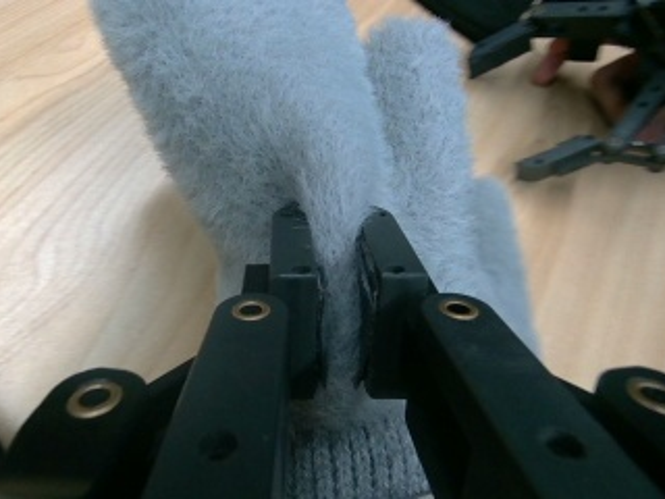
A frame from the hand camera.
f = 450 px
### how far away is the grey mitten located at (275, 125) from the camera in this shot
In camera coordinates, the grey mitten located at (275, 125) has a depth of 11.3 cm.

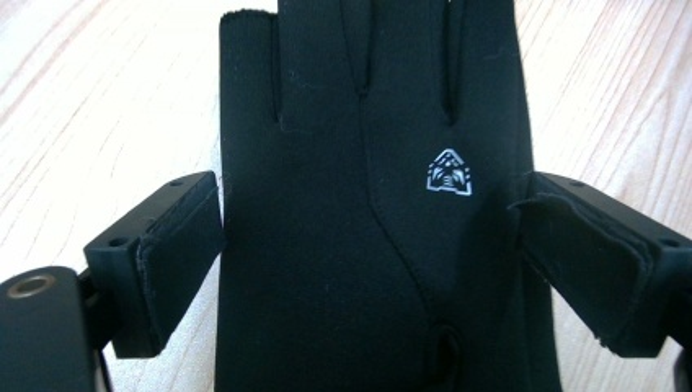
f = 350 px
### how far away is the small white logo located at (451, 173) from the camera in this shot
In camera coordinates, the small white logo located at (451, 173) has a depth of 11.2 cm.

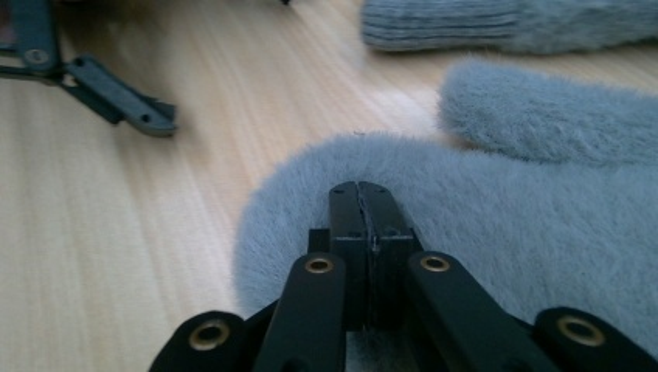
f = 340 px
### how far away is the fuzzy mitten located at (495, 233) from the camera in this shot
In camera coordinates, the fuzzy mitten located at (495, 233) has a depth of 9.4 cm.

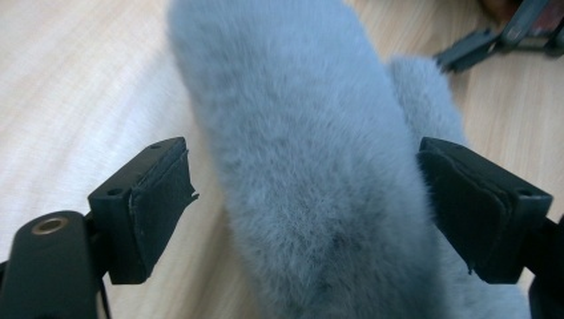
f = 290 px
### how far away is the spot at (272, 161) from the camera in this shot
In camera coordinates, the spot at (272, 161) has a depth of 11.0 cm.

